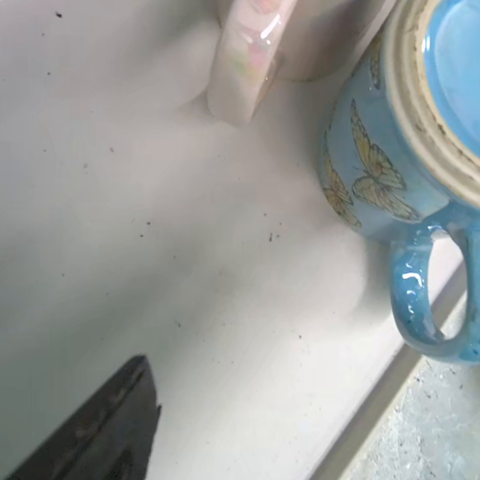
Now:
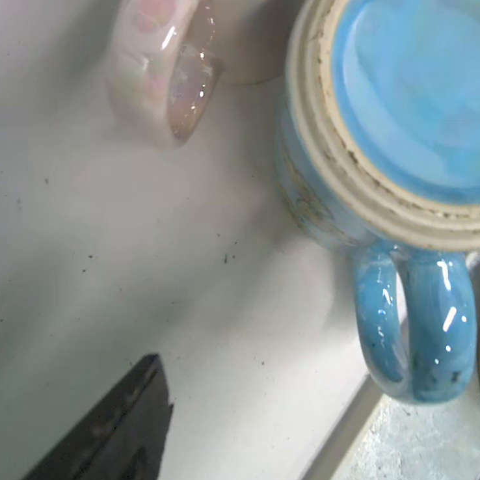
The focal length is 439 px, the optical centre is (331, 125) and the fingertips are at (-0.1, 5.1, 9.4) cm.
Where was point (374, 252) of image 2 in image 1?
[429, 227]
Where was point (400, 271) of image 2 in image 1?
[457, 239]
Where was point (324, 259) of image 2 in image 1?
[360, 247]
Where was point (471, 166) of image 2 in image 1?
out of view
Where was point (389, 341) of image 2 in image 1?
[420, 317]
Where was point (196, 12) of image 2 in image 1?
[297, 3]
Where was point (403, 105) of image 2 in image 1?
[479, 93]
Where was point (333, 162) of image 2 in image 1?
[423, 132]
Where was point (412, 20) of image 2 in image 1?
out of view
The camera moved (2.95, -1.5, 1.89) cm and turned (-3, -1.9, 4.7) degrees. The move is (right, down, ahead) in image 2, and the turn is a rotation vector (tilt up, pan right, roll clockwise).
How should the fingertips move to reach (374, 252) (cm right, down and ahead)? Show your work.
In image 1: (429, 227)
Lens distortion: small
Corrected for the turn = (429, 227) rotated by (3, 1.9, -4.7) degrees = (450, 195)
Parallax in x = 450 - 374 = 76 px
Pixels from centre = 450 - 331 = 119 px
Depth = (focal length × move right - pixels from centre × move ahead) / parallax = (439 × 2.95 - 119 × 1.89) / 76 = (1295.05 - 224.91) / 76 = 1070.14 / 76 = 14.1 cm
Right of the camera ≈ 1.4 cm
Down from the camera ≈ 3.9 cm
Offset = (right, down, depth) - fingertips = (1.4, 3.9, 14.1) - (-0.1, 5.1, 9.4) = (1.5, -1.2, 4.7) cm
Is that point where the fingertips would close? no
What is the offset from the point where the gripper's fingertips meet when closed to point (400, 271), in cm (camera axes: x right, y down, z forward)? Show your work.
In image 1: (457, 239)
Lens distortion: small
Corrected for the turn = (457, 239) rotated by (3, 1.9, -4.7) degrees = (479, 205)
Parallax in x = 479 - 400 = 79 px
Pixels from centre = 479 - 331 = 148 px
Depth = (focal length × move right - pixels from centre × move ahead) / parallax = (439 × 2.95 - 148 × 1.89) / 79 = (1295.05 - 279.72) / 79 = 1015.33 / 79 = 12.9 cm
Right of the camera ≈ 2.0 cm
Down from the camera ≈ 4.0 cm
Offset = (right, down, depth) - fingertips = (2.0, 4.0, 12.9) - (-0.1, 5.1, 9.4) = (2.1, -1.1, 3.5) cm
Is that point where the fingertips would close? no
